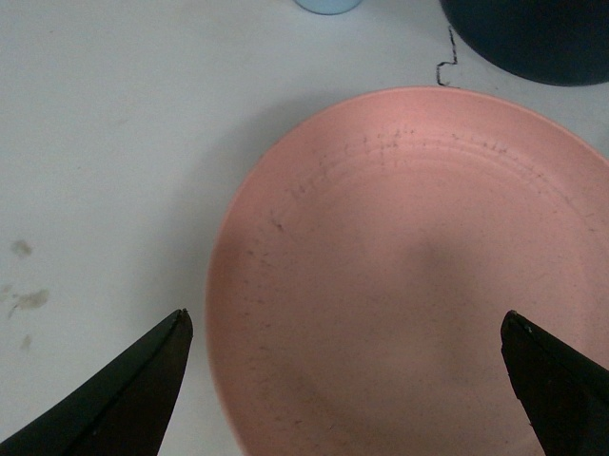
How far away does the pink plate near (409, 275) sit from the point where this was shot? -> 0.200 meters
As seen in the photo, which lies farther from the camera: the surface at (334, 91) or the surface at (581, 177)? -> The surface at (334, 91)
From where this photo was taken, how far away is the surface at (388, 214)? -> 0.213 meters
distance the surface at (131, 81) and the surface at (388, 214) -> 0.187 meters
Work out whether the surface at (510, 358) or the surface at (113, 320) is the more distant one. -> The surface at (113, 320)
